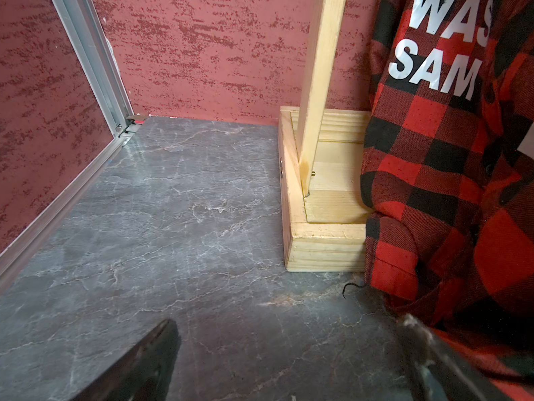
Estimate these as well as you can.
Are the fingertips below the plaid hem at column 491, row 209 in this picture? Yes.
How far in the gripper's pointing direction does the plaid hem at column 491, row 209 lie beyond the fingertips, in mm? 71 millimetres.
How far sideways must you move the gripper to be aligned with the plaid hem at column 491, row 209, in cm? 14 centimetres right.
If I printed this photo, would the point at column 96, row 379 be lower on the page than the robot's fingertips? Yes.
